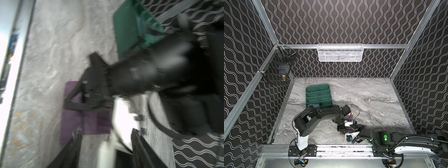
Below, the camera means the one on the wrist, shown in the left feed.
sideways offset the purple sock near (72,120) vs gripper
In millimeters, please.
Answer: The left/right gap between the gripper fingers and the purple sock near (72,120) measures 62 millimeters to the left.
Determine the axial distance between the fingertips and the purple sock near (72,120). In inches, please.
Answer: The forward offset of the purple sock near (72,120) from the gripper's fingertips along the approach axis is 2.7 inches.
